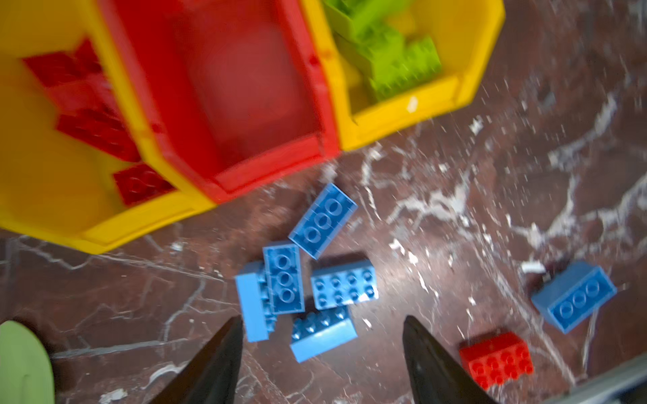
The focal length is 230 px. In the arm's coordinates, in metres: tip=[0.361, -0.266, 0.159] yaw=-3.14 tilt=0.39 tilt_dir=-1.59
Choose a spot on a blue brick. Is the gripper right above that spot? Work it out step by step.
Blue brick: at (324, 219)
Where the gripper would land: (318, 248)
Offset right in the picture ≈ 0.006 m
Offset up in the picture ≈ 0.025 m
Picture right, in the arm's axes = (cos(yaw), sin(yaw)) = (cos(-3.14), sin(-3.14)) = (-1.000, -0.002)
Picture up, in the arm's axes = (-sin(yaw), cos(yaw)) = (0.002, -1.000)
Move = offset right × picture right + offset up × picture up = 0.006 × (-1.000, -0.002) + 0.025 × (0.002, -1.000) = (-0.006, -0.025) m
Goal = tip + move = (0.361, -0.266) + (-0.006, -0.025) = (0.355, -0.291) m
Distance to move = √((-0.006)² + (-0.025)²) = 0.026 m
Lined up (within 0.02 m)? 0.026 ≥ 0.02, so no
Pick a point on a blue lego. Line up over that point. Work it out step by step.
Blue lego: at (327, 330)
Where the gripper would land: (318, 248)
Offset right in the picture ≈ 0.008 m
Offset up in the picture ≈ -0.074 m
Picture right, in the arm's axes = (cos(yaw), sin(yaw)) = (cos(-3.14), sin(-3.14)) = (-1.000, -0.002)
Picture up, in the arm's axes = (-sin(yaw), cos(yaw)) = (0.002, -1.000)
Move = offset right × picture right + offset up × picture up = 0.008 × (-1.000, -0.002) + (-0.074) × (0.002, -1.000) = (-0.008, 0.074) m
Goal = tip + move = (0.361, -0.266) + (-0.008, 0.074) = (0.353, -0.192) m
Distance to move = √((-0.008)² + 0.074²) = 0.074 m
Lined up already (within 0.02 m)? 0.074 ≥ 0.02, so no
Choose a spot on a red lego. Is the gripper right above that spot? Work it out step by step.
Red lego: at (497, 359)
Where the gripper would land: (318, 248)
Offset right in the picture ≈ 0.189 m
Offset up in the picture ≈ -0.116 m
Picture right, in the arm's axes = (cos(yaw), sin(yaw)) = (cos(-3.14), sin(-3.14)) = (-1.000, -0.002)
Picture up, in the arm's axes = (-sin(yaw), cos(yaw)) = (0.002, -1.000)
Move = offset right × picture right + offset up × picture up = 0.189 × (-1.000, -0.002) + (-0.116) × (0.002, -1.000) = (-0.189, 0.116) m
Goal = tip + move = (0.361, -0.266) + (-0.189, 0.116) = (0.172, -0.150) m
Distance to move = √((-0.189)² + 0.116²) = 0.222 m
Lined up (within 0.02 m)? 0.222 ≥ 0.02, so no
